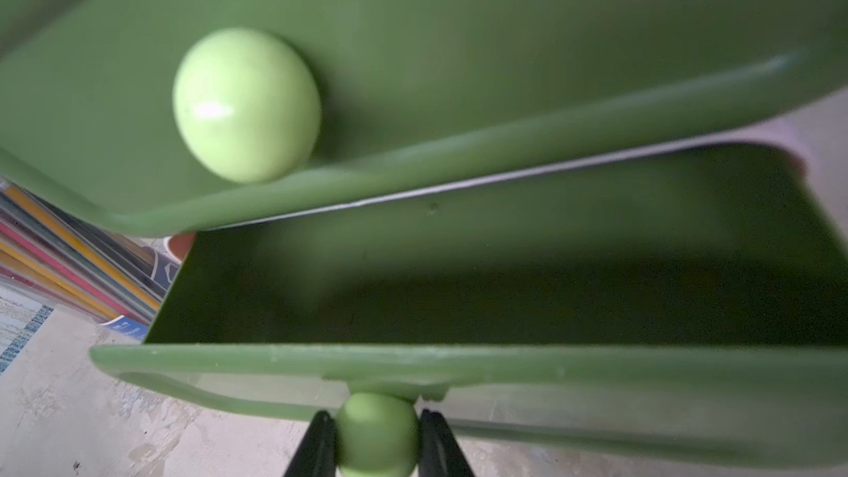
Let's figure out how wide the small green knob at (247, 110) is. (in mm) 23
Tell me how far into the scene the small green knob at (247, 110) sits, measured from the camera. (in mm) 54
